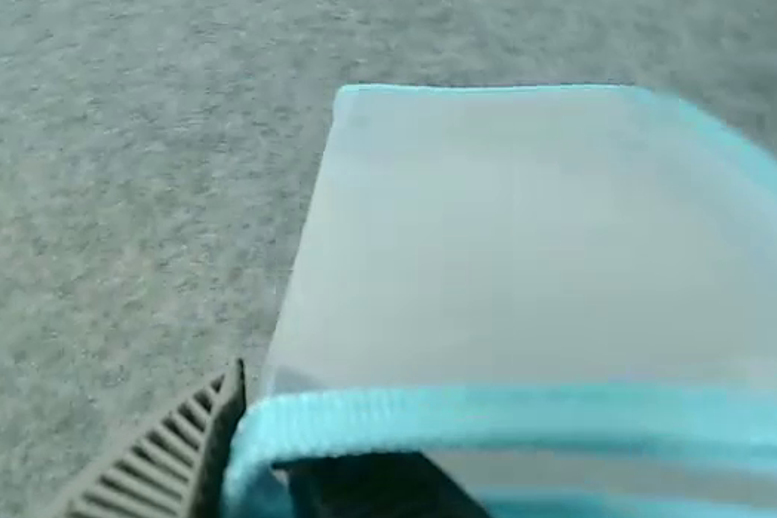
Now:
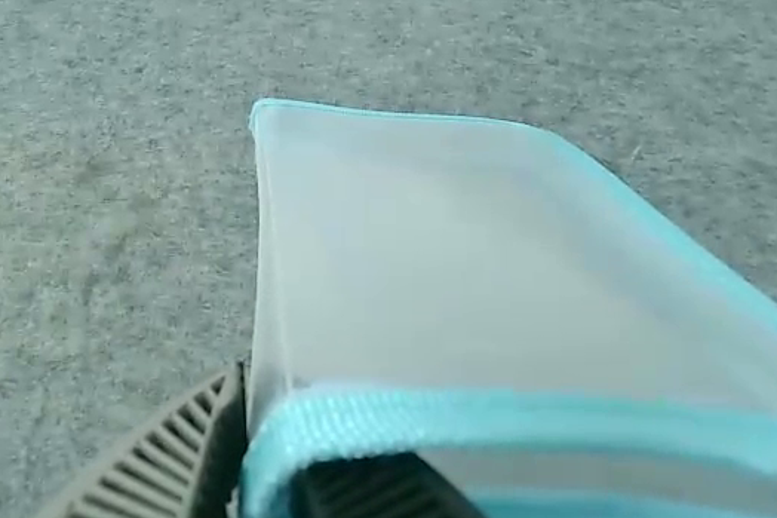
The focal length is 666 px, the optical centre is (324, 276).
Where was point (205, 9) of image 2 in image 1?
[15, 49]
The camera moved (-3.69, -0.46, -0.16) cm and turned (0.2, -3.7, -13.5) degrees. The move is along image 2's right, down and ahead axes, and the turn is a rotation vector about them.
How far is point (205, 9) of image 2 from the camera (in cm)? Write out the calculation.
Match in image 1: (15, 49)
Lens distortion: small
Corrected for the turn = (15, 49) rotated by (-0.2, 3.7, 13.5) degrees = (125, -2)
Disparity in x = 125 - 205 = -80 px
Pixels from centre = 125 - 324 = -199 px
Depth = (focal length * move right - pixels from centre * move ahead) / disparity = (666 * (-3.69) - (-199) * (-0.16)) / (-80) = (-2457.54 - 31.84) / (-80) = -2489.38 / (-80) = 31.1 cm
